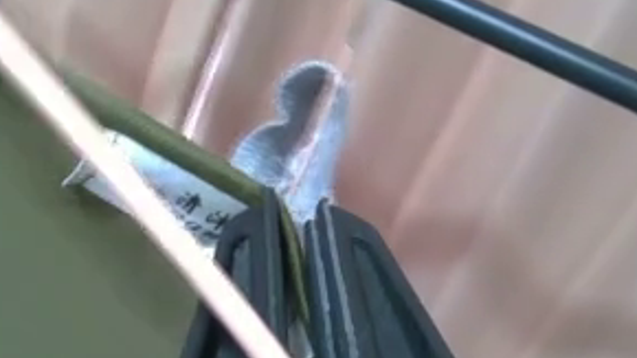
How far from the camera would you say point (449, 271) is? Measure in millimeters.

About 829 mm.

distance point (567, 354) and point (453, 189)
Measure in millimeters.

About 224 mm.

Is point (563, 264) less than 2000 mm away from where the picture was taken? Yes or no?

Yes.

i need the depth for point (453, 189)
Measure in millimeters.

About 803 mm.

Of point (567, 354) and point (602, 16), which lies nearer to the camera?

Point (602, 16).

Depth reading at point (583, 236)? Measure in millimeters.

About 771 mm.

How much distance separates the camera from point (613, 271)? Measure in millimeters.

About 770 mm.

